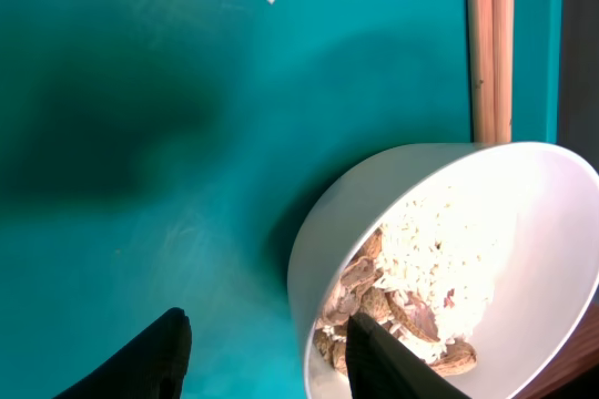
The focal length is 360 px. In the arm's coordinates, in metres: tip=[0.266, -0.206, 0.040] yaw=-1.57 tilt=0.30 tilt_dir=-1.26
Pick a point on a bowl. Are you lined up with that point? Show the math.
Bowl: at (530, 181)
Going straight down, the gripper lands at: (231, 245)
Error right in the image ≈ 0.107 m
Error up in the image ≈ 0.027 m
Image right, in the arm's axes = (cos(yaw), sin(yaw)) = (cos(-1.57), sin(-1.57)) = (0.001, -1.000)
Image up, in the arm's axes = (-sin(yaw), cos(yaw)) = (1.000, 0.001)
Move = error right × image right + error up × image up = 0.107 × (0.001, -1.000) + 0.027 × (1.000, 0.001) = (0.027, -0.107) m
Target = tip + move = (0.266, -0.206) + (0.027, -0.107) = (0.293, -0.313) m
Distance to move = √(0.027² + (-0.107)²) = 0.110 m
Lined up (within 0.02 m)? 0.110 ≥ 0.02, so no
